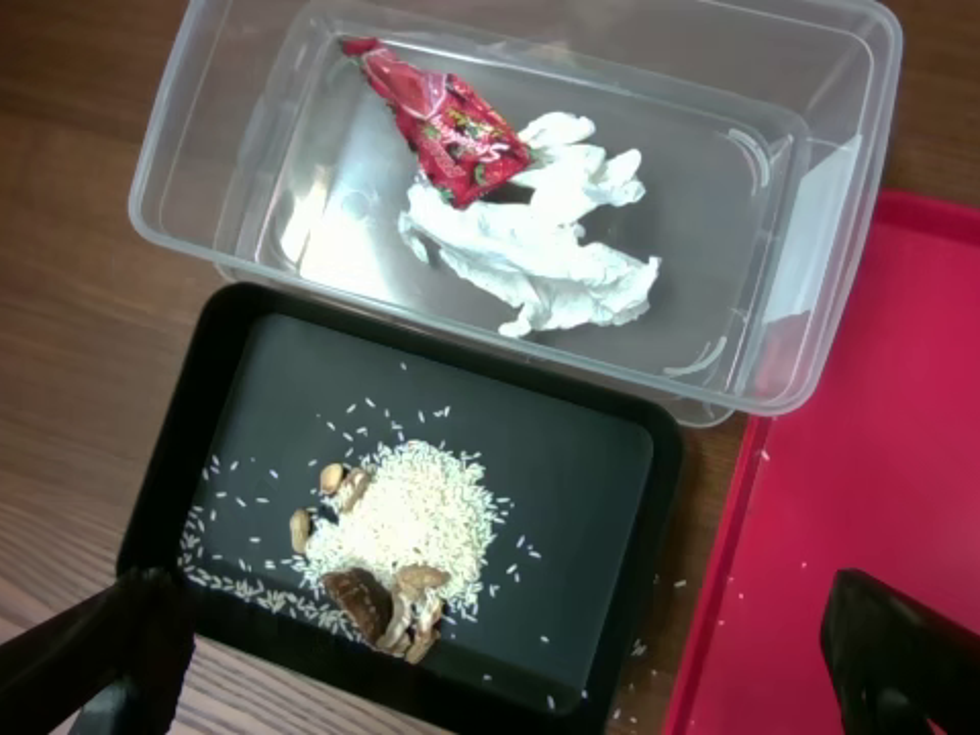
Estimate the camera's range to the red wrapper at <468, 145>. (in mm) Roughly 365 mm from the viewpoint.
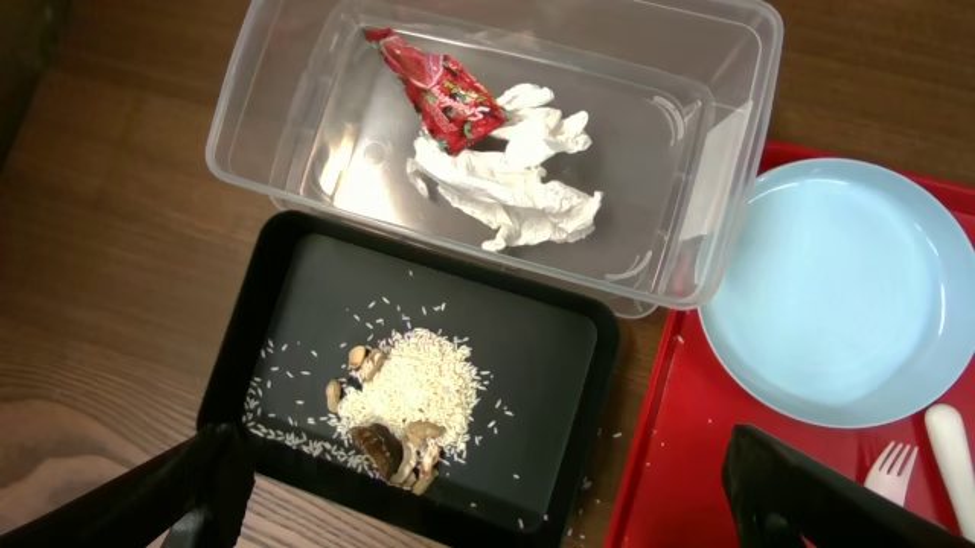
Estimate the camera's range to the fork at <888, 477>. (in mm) Roughly 333 mm from the viewpoint.
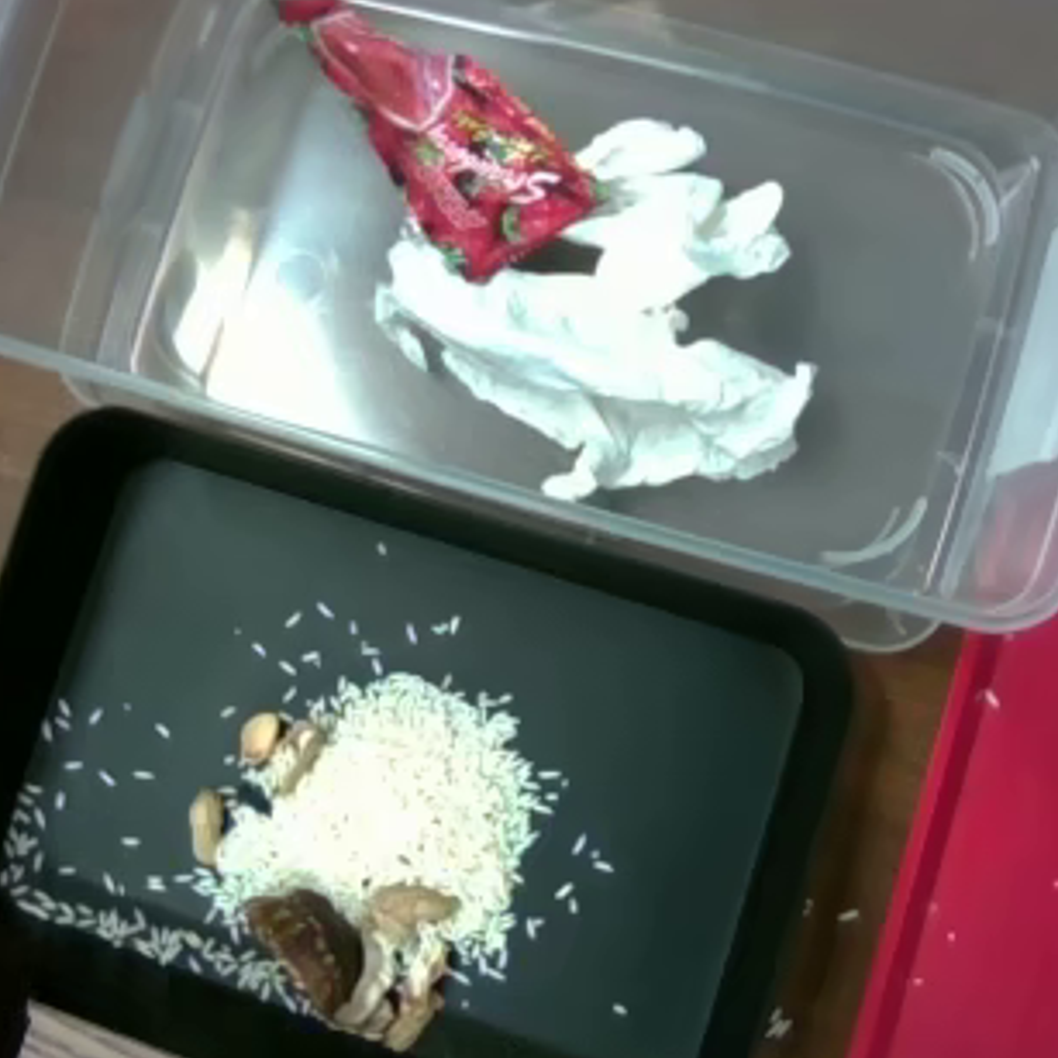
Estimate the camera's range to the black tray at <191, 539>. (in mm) Roughly 392 mm from the viewpoint.
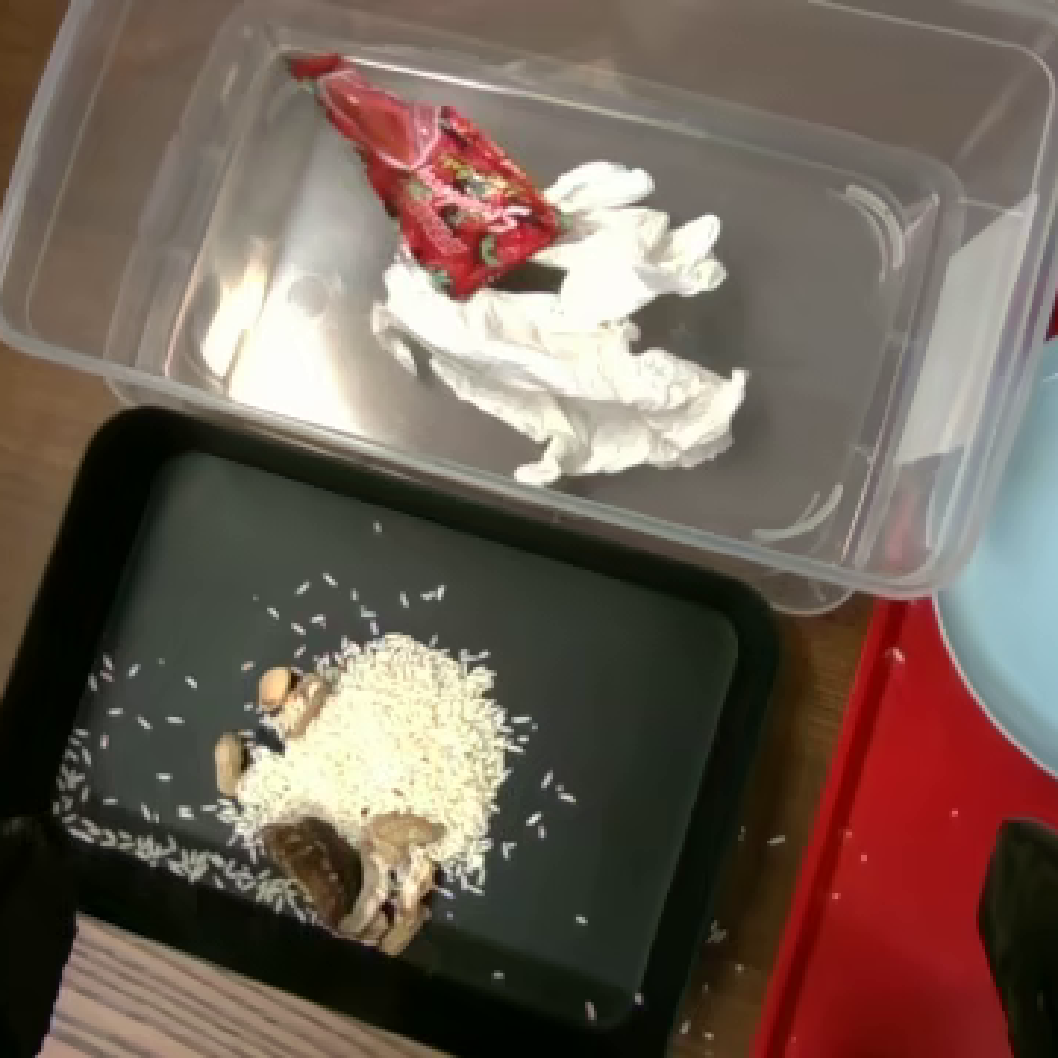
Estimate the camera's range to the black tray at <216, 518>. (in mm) Roughly 392 mm from the viewpoint.
